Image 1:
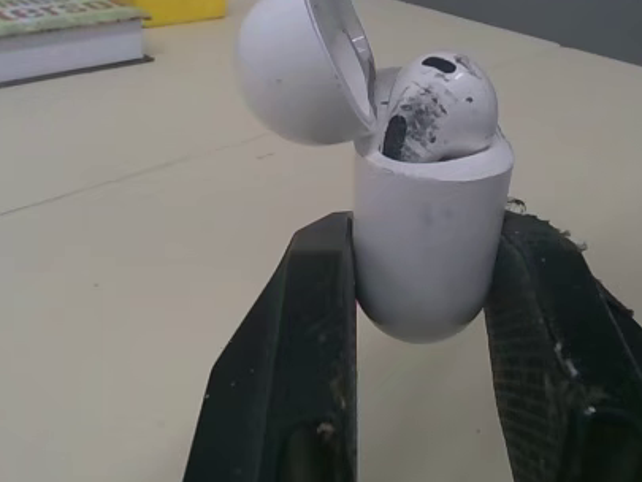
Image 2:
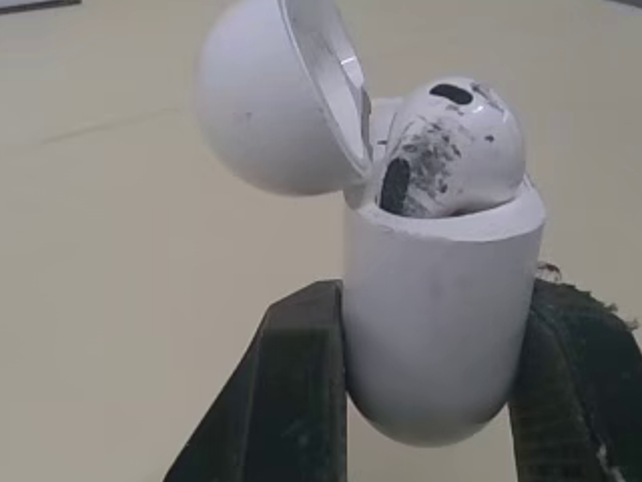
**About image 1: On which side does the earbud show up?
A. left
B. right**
B

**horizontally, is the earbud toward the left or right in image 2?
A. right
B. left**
A

